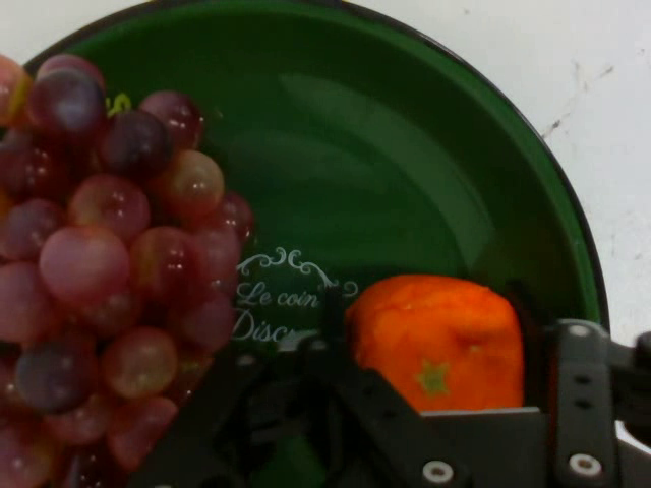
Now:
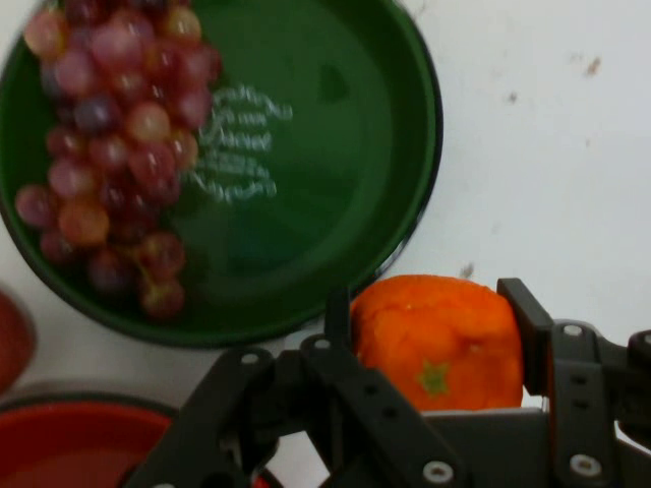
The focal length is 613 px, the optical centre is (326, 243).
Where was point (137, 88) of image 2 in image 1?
[121, 315]
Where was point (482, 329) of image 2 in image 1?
moved
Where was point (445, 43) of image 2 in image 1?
[588, 179]
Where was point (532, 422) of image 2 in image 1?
on the gripper
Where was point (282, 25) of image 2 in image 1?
[342, 153]
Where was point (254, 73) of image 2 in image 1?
[300, 228]
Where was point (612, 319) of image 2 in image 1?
out of view
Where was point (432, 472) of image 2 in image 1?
on the gripper
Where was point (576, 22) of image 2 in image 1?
out of view
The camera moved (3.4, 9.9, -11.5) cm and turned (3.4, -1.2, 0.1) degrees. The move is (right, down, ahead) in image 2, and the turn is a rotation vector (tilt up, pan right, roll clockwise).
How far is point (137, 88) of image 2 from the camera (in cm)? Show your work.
Same point in image 1: (121, 315)
Lens distortion: small
Without the rotation = (121, 315) rotated by (-3.4, 1.2, -0.1) degrees = (134, 352)
Parallax in y = 352 - 88 = 264 px
Pixels from centre = 352 - 243 = 109 px
Depth = (focal length × move down - pixels from centre × move ahead) / parallax = (613 × 9.9 - 109 × (-11.5)) / 264 = (6068.7 - (-1253.5)) / 264 = 7322.2 / 264 = 27.7 cm
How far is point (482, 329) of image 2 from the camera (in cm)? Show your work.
Same point in image 1: it moved, so can't triangulate
Depth by eye ≈ 16.1 cm
